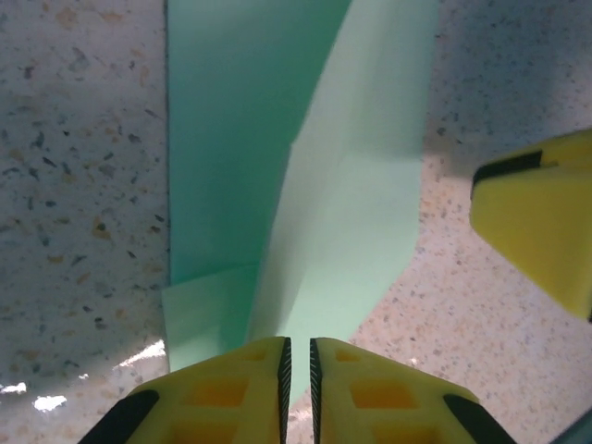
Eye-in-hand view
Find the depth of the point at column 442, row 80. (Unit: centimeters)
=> It's 13.7cm away.
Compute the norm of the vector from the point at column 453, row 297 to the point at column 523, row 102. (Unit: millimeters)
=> approx 96mm
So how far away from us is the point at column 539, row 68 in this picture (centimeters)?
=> About 16.6cm from the camera.
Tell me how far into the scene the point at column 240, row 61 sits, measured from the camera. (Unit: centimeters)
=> I'd estimate 9.8cm.
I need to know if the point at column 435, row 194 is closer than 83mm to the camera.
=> no
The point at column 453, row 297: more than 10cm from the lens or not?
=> yes
